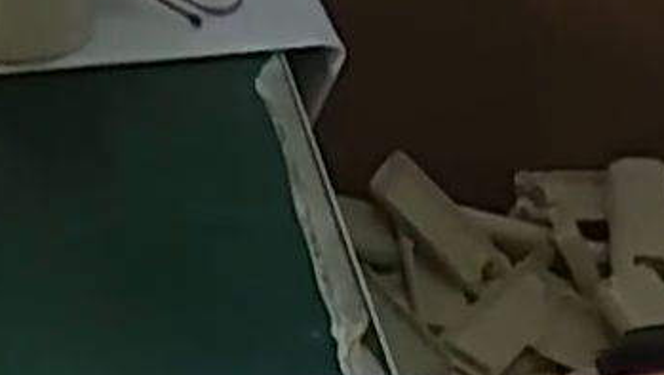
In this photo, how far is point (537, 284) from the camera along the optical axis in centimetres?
82.5

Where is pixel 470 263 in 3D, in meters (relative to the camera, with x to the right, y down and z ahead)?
(0.087, 0.048, 0.833)

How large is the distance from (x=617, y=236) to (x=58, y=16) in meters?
0.47

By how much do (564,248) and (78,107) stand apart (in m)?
0.41

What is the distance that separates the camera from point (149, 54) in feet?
1.69

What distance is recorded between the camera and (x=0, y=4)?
48.3cm

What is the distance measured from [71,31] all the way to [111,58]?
0.061 ft

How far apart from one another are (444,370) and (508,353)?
40mm

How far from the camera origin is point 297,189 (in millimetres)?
441

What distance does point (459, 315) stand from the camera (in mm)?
840

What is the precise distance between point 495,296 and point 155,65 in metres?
0.39

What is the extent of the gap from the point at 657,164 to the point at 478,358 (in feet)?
0.65

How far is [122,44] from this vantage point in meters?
0.52

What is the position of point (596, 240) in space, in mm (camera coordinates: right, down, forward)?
(170, 34, 853)

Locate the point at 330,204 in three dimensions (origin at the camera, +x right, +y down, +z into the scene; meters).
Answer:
(-0.001, 0.006, 0.440)

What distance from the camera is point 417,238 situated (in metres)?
0.83

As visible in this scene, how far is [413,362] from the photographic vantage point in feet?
2.53

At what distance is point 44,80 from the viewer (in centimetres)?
49.8
